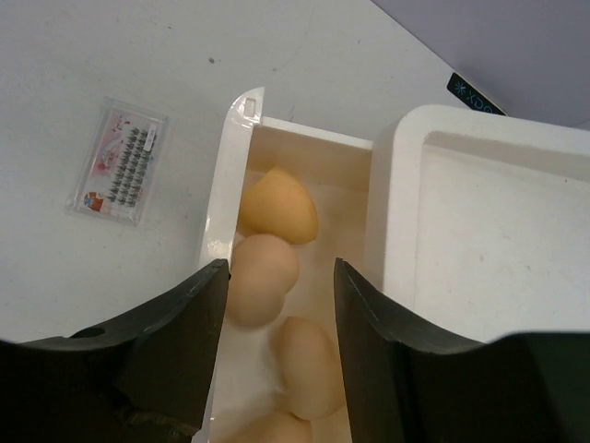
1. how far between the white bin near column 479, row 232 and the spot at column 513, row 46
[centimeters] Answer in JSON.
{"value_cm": 40.6}
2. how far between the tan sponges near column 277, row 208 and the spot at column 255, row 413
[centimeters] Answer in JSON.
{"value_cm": 12.0}
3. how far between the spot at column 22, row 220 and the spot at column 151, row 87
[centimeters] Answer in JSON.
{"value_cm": 18.1}
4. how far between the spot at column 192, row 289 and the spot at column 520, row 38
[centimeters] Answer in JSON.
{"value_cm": 52.9}
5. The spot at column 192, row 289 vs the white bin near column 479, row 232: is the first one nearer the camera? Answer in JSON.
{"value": true}
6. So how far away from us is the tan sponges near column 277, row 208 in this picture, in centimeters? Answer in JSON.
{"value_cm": 19.6}
